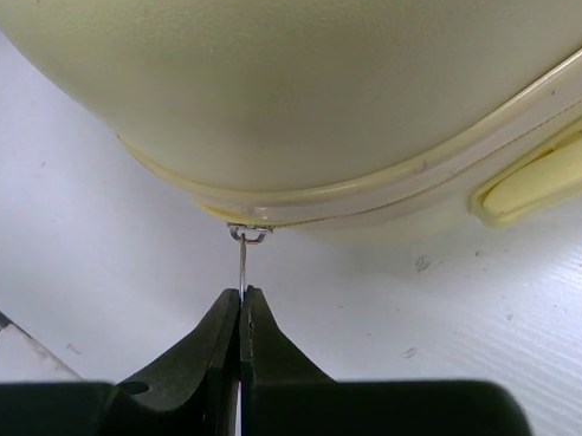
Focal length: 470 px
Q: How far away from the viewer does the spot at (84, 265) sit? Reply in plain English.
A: The range from the camera to the spot at (84, 265) is 32.3 centimeters.
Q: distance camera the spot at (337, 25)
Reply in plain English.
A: The camera sees the spot at (337, 25) at a depth of 8.1 centimeters.
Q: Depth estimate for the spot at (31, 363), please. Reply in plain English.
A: In camera coordinates, the spot at (31, 363) has a depth of 31.3 centimeters.
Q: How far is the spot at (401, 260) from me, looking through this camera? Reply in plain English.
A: Measured from the camera, the spot at (401, 260) is 24.8 centimeters away.
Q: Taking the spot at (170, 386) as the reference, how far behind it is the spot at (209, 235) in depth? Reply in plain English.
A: Along the optical axis, the spot at (209, 235) is offset behind the spot at (170, 386) by 22.1 centimeters.
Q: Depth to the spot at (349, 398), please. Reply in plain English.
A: The photo places the spot at (349, 398) at a depth of 3.3 centimeters.
